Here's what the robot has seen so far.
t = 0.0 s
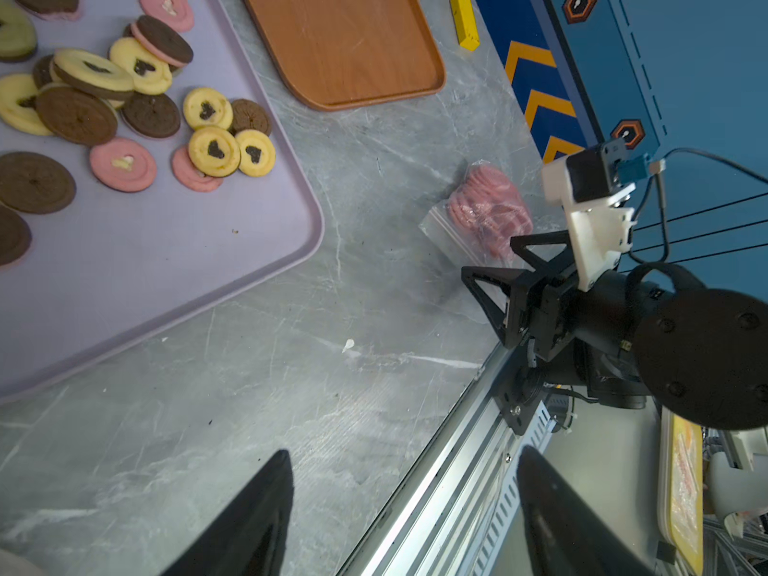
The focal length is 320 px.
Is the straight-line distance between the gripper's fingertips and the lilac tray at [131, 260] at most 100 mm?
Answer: No
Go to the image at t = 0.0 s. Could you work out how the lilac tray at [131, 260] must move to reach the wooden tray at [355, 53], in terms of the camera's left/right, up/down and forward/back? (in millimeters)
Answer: 113 to the right / 206 up / 134 forward
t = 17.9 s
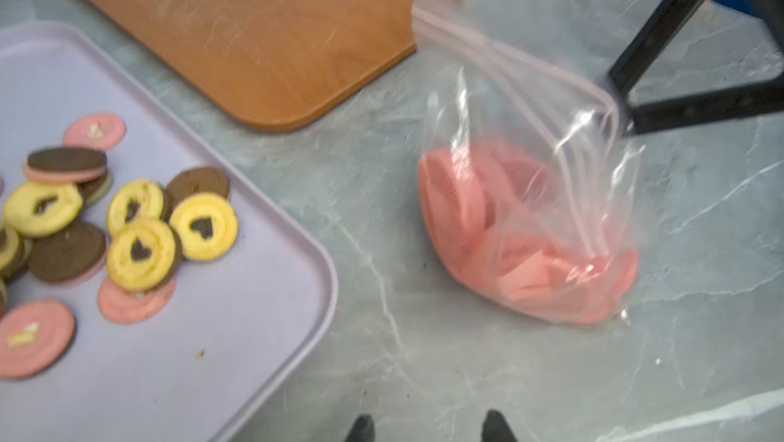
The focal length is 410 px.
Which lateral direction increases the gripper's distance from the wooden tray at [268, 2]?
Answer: right
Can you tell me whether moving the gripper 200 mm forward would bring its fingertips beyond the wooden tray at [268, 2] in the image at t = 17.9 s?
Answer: No
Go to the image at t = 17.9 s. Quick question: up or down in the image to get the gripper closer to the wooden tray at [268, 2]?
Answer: up
